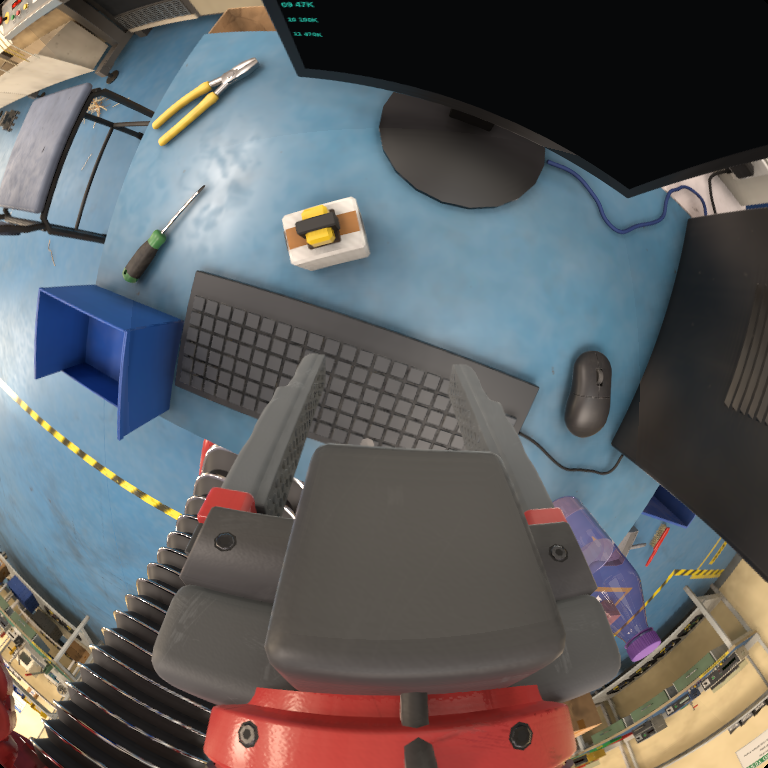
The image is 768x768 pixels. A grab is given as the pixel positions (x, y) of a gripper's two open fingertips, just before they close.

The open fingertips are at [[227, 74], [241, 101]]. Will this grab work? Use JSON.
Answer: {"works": false, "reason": "off_balance"}

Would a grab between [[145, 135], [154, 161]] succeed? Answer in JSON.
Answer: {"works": false, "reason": "misses"}

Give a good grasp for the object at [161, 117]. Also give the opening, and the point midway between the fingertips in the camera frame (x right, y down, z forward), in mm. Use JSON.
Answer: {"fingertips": [[200, 81], [231, 99]], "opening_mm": 82, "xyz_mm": [-227, -396, 267]}

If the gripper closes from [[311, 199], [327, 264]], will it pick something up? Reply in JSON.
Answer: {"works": true}

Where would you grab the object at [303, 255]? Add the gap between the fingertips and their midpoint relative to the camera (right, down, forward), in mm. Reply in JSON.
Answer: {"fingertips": [[314, 195], [330, 267]], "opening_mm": 71, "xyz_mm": [-55, -138, 266]}

